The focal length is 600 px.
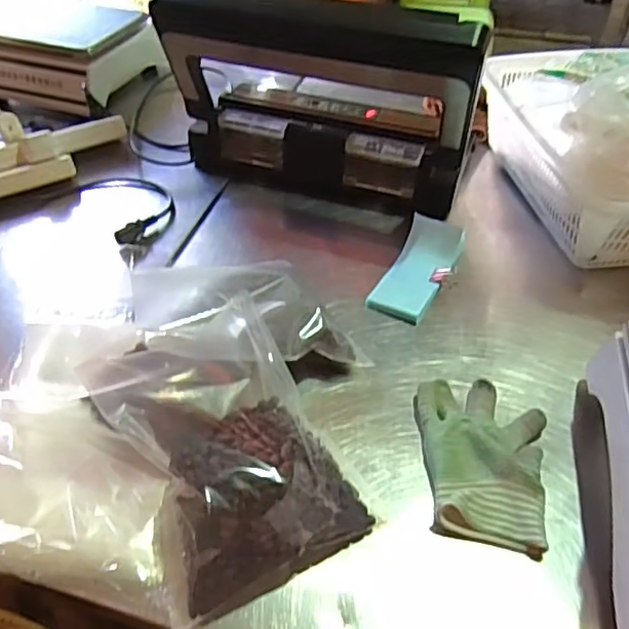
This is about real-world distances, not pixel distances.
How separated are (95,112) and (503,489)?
0.797 meters

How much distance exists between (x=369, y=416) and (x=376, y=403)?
1.8cm

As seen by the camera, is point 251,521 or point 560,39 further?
point 560,39

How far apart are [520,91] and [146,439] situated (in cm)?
70.3

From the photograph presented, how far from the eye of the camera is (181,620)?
43.4 cm

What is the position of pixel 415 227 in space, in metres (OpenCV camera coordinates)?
(0.122, -0.106, 0.756)

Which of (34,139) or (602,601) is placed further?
(34,139)

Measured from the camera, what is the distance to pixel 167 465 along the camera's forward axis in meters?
0.463

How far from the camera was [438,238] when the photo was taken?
0.741 meters

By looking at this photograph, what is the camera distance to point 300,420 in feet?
1.684

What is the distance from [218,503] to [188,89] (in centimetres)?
58.1

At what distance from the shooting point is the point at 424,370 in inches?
25.15

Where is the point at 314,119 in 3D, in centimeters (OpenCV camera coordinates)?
(-0.1, -26.3, 83.3)

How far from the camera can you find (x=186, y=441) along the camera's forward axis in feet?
1.602

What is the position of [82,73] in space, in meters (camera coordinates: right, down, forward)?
(-0.365, -0.378, 0.945)

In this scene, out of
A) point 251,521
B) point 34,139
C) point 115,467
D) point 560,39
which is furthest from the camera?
point 560,39

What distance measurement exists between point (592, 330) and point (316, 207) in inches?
16.29

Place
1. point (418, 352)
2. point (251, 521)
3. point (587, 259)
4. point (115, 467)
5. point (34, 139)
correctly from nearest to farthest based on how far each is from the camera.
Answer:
point (251, 521) → point (115, 467) → point (418, 352) → point (587, 259) → point (34, 139)

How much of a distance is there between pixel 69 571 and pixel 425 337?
0.419m

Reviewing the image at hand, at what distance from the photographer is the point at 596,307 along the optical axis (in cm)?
73.2

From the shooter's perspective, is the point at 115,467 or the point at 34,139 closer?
the point at 115,467

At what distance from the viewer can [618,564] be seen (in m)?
0.462

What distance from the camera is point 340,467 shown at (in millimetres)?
507
